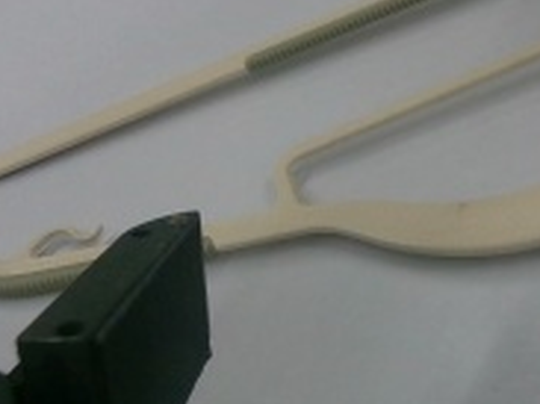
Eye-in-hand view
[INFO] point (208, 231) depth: 8.2 inches
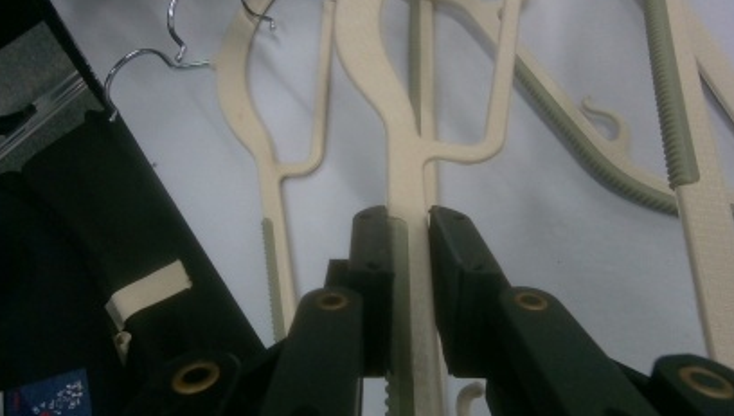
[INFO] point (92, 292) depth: 11.1 inches
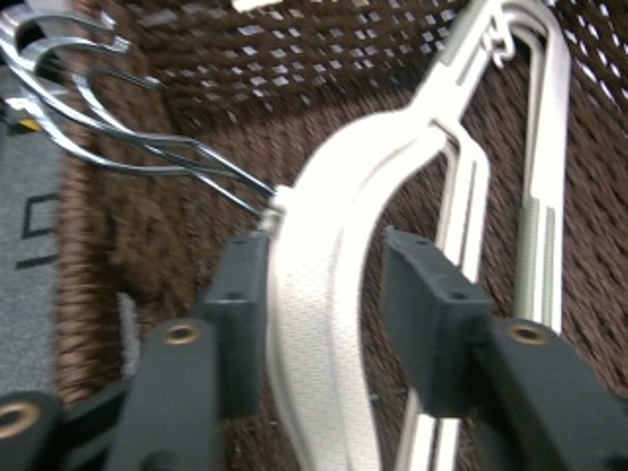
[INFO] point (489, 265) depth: 8.1 inches
